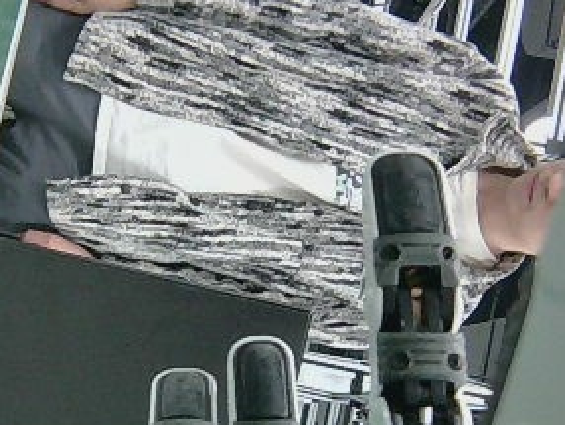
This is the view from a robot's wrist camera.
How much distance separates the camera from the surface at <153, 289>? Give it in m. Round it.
0.54 metres
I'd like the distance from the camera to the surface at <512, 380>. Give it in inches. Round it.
3 inches
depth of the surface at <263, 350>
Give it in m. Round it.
0.25 metres
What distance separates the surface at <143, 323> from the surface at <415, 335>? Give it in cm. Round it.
37 centimetres
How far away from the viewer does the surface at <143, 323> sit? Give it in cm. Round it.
54 centimetres
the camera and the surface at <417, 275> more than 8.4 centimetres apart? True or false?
true
